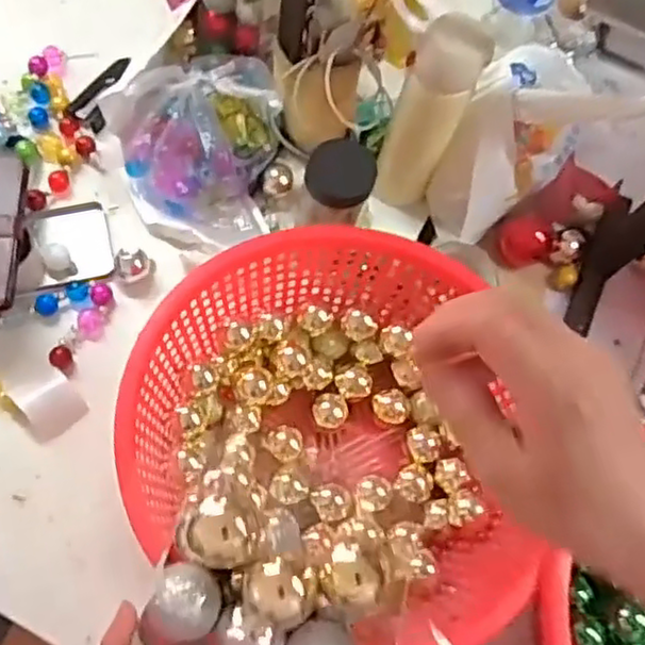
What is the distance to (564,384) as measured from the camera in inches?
11.97

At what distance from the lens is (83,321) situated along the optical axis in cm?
73.5

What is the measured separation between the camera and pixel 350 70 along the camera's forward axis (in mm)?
783

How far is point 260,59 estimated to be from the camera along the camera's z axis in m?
0.847

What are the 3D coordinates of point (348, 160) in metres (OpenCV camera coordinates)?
(0.020, -0.147, 0.688)

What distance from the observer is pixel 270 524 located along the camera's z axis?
25.48 inches

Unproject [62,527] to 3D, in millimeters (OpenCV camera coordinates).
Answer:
(-262, 206, 693)

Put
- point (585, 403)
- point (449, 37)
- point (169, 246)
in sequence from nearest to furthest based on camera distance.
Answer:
point (585, 403), point (449, 37), point (169, 246)

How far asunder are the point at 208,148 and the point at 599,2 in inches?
22.83

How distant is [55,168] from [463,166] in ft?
1.444

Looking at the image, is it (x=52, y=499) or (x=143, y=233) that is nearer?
(x=52, y=499)

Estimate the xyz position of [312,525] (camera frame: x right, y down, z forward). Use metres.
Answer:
(-0.012, 0.185, 0.660)

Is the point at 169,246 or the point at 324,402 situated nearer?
the point at 324,402

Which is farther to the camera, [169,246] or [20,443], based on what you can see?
[169,246]

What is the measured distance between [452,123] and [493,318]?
1.545 ft

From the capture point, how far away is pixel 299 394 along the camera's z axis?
71.3 centimetres

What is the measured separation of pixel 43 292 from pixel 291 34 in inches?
14.20

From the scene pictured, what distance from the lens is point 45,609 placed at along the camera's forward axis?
25.80 inches

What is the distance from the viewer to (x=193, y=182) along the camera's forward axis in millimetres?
763

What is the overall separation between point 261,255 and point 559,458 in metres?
0.405

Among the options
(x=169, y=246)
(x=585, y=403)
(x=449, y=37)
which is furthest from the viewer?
(x=169, y=246)

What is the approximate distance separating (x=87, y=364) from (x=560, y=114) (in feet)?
1.673

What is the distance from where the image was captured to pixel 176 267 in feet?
2.558
